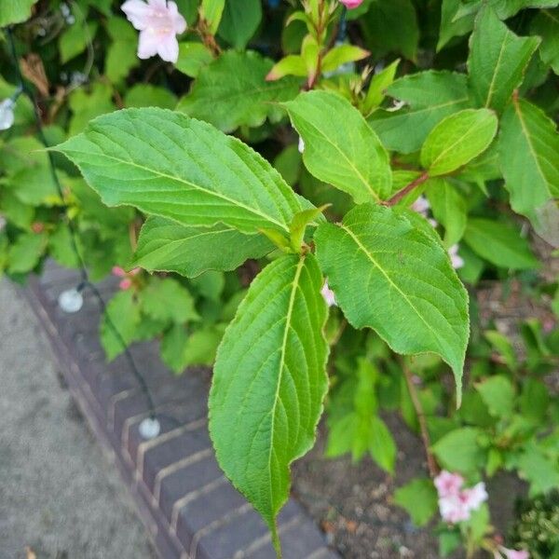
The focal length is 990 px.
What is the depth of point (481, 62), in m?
0.42
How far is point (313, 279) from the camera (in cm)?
37.1
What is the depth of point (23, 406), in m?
0.92
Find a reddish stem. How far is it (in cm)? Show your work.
Pixel: (406, 189)
Endpoints: (384, 205), (428, 173)
Span in pixels = √((428 − 384)² + (205 − 173)²) = 54 px
Actual span ≈ 2.3 cm
Distance = focal length × actual span / span in pixels = 990 × 2.3 / 54 = 42.2 cm
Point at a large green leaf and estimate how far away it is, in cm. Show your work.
Pixel: (271, 383)
Endpoints: (274, 539), (291, 257)
Span in pixels = √((291 − 274)² + (539 − 257)²) = 283 px
Actual span ≈ 10.2 cm
Distance = focal length × actual span / span in pixels = 990 × 10.2 / 283 = 35.7 cm
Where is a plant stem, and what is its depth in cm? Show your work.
Pixel: (421, 421)
Endpoints: (402, 360), (435, 476)
Span in pixels = √((435 − 402)² + (476 − 360)²) = 121 px
Actual span ≈ 8.4 cm
Distance = focal length × actual span / span in pixels = 990 × 8.4 / 121 = 68.7 cm
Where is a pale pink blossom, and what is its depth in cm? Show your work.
Pixel: (457, 497)
Endpoints: (435, 478), (476, 510)
Span in pixels = √((476 − 435)² + (510 − 478)²) = 52 px
Actual span ≈ 3.4 cm
Distance = focal length × actual span / span in pixels = 990 × 3.4 / 52 = 64.7 cm
